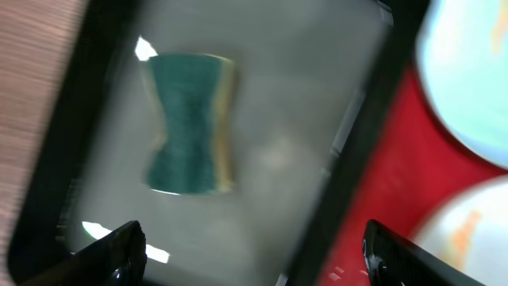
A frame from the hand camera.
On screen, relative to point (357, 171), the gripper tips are lower.
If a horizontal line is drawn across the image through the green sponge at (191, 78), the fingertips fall below it.
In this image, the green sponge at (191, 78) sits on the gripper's left.
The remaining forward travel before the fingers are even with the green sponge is 9.8cm.
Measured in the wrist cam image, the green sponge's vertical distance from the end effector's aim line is 3.7cm up.
